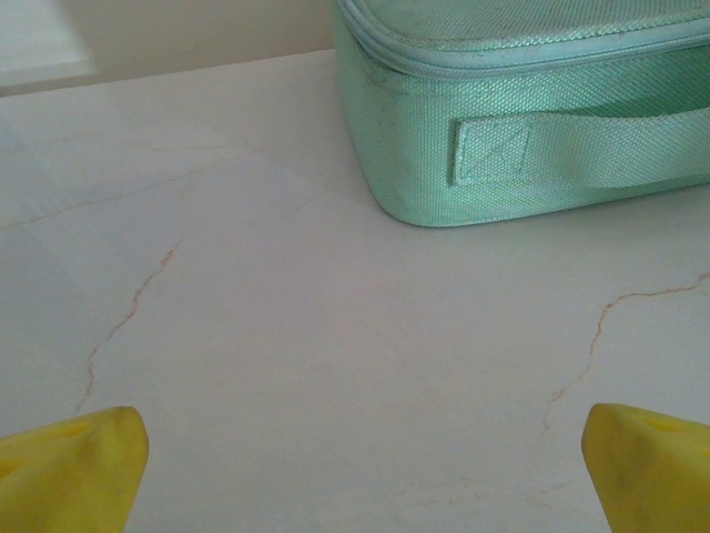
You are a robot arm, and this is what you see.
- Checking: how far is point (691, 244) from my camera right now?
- 20cm
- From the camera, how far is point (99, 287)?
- 22cm
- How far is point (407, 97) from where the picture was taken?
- 17cm
